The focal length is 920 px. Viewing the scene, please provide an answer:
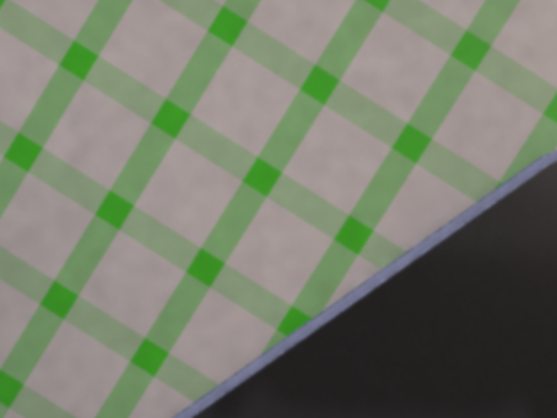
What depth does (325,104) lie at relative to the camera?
0.216 metres

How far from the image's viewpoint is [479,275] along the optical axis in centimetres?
20.6

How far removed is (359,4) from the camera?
0.214 m

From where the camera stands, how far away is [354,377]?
0.692 feet

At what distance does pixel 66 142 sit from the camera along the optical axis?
0.738 feet

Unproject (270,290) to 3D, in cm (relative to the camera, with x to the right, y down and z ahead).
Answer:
(-0.2, 1.9, 22.1)

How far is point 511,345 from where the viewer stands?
8.10 inches

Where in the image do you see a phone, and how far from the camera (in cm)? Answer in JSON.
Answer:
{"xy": [423, 415], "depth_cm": 20.9}

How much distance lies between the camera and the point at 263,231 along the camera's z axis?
0.220 meters

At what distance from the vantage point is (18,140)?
0.742 ft
